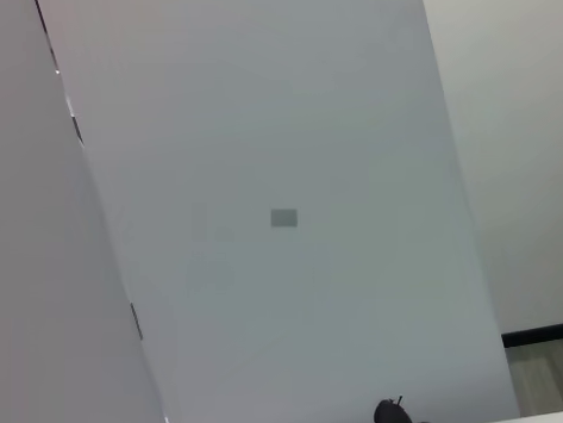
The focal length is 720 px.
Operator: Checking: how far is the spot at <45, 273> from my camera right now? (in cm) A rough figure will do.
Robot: 70 centimetres.
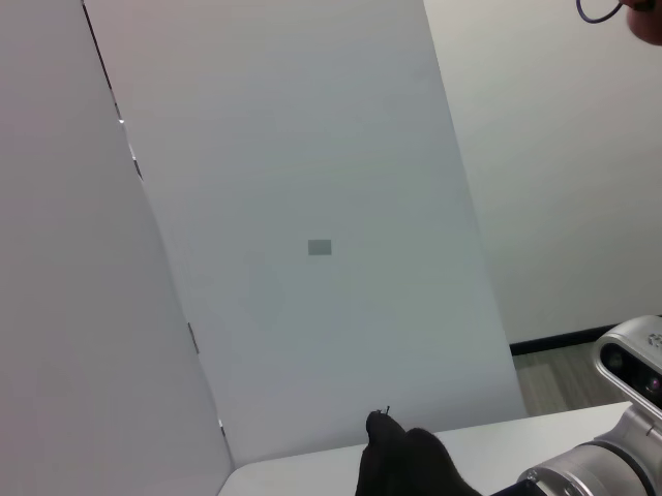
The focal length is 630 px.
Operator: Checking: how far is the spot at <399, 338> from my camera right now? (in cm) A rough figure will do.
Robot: 81 centimetres.
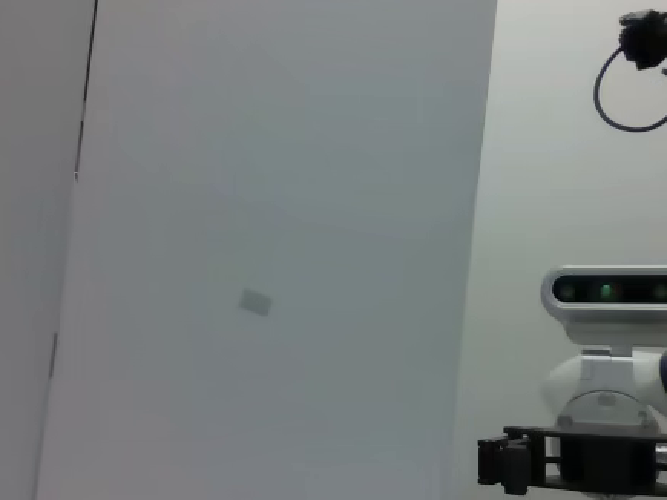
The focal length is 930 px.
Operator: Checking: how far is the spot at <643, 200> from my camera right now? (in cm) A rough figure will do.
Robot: 221 centimetres.
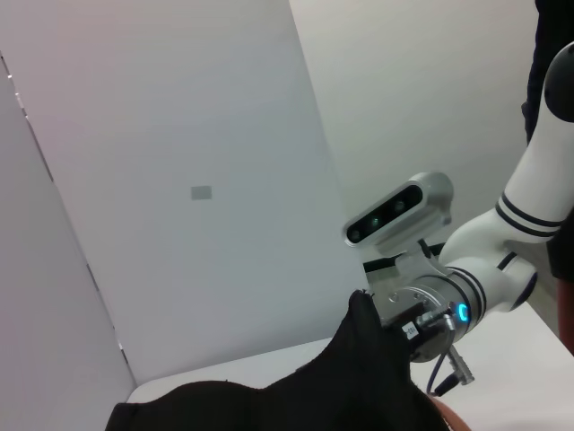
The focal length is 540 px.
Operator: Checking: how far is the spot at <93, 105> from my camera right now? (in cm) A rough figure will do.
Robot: 78 centimetres.
